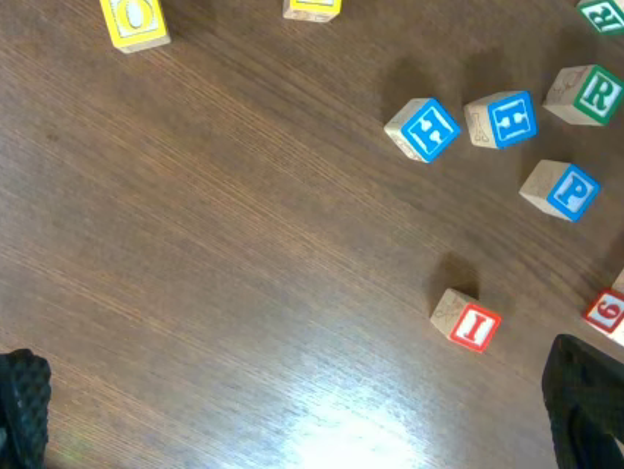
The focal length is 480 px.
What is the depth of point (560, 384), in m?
0.084
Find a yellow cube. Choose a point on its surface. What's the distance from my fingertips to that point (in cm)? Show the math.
Where the fingertips would meet: pixel (277, 374), depth: about 9.5 cm
Yellow cube: pixel (132, 13), depth: about 26.3 cm
Forward = object depth - fingertip depth = 26.3 - 9.5 = 16.8 cm
Right of the fingertips: about -8.2 cm
Down from the fingertips: about -14.0 cm
Total distance = sqrt(forward^2 + right^2 + down^2) = sqrt(16.8^2 + (-8.2)^2 + (-14.0)^2) = 23.4 cm
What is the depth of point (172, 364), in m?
0.338
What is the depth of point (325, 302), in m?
0.345
